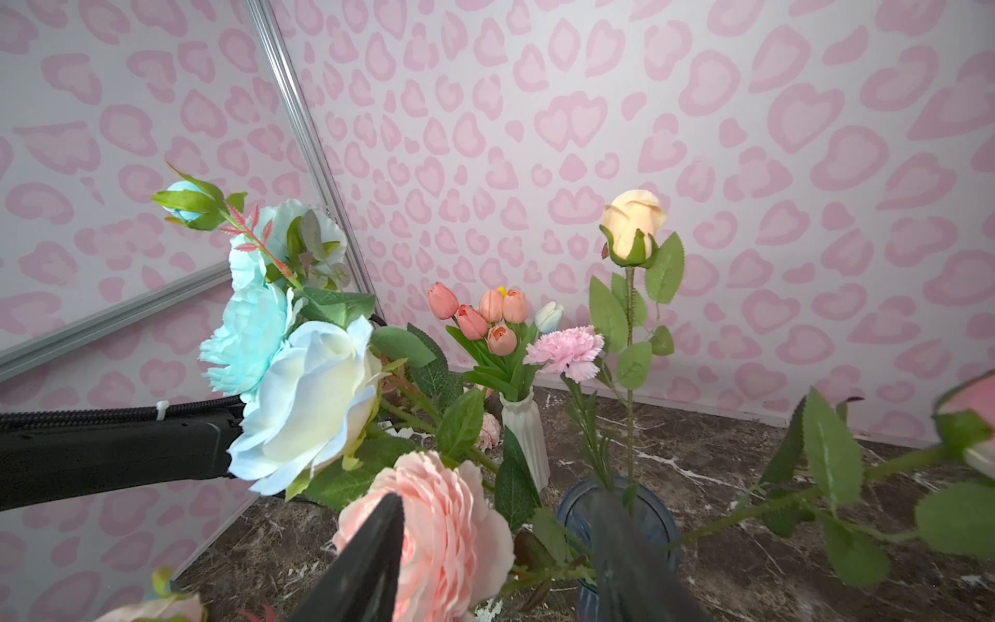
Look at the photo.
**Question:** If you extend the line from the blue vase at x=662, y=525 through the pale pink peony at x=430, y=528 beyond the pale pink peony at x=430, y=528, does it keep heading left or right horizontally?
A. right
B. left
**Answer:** B

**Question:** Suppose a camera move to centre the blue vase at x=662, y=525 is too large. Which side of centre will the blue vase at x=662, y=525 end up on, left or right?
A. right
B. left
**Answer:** B

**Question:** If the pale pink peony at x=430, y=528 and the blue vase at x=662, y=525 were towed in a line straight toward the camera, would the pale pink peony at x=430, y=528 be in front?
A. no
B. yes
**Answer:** B

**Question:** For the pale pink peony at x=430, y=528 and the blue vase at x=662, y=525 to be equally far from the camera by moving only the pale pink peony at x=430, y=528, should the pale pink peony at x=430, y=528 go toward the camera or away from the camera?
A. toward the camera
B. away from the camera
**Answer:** B

